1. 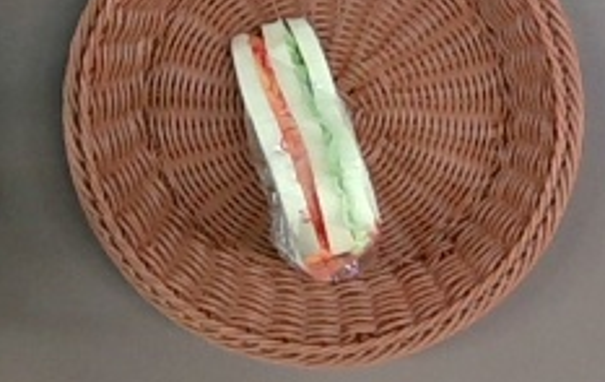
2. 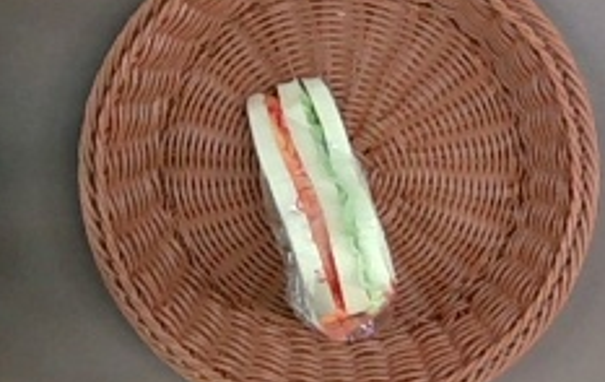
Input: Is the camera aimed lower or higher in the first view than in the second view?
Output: lower
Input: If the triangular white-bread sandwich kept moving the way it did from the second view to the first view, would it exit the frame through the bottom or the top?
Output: the top
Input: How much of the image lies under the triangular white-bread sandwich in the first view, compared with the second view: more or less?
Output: more
